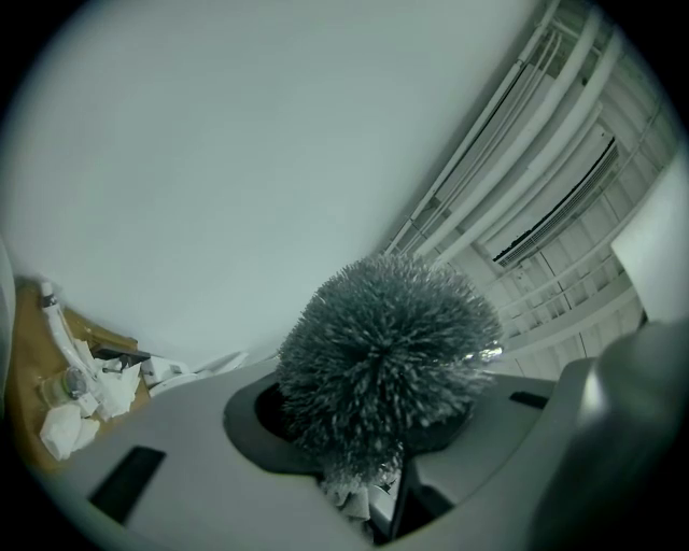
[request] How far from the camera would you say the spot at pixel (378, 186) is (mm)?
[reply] 793 millimeters.
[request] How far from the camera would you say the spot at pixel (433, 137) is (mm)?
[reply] 660 millimeters.
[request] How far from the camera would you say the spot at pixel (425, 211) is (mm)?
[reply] 1284 millimeters.
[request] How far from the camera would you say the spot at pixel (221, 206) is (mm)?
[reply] 378 millimeters.
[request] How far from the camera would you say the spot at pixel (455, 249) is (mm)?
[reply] 1039 millimeters.
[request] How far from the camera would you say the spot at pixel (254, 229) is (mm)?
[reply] 534 millimeters.
